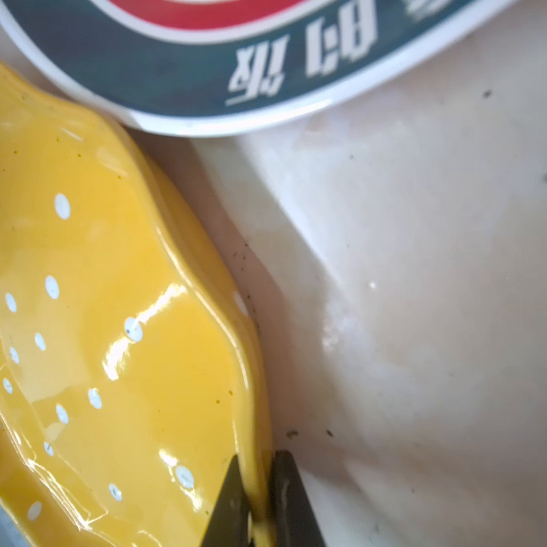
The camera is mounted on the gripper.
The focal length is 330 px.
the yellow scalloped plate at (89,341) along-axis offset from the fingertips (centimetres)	4.1
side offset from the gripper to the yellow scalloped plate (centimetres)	6.3 left
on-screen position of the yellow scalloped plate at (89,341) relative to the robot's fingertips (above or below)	above
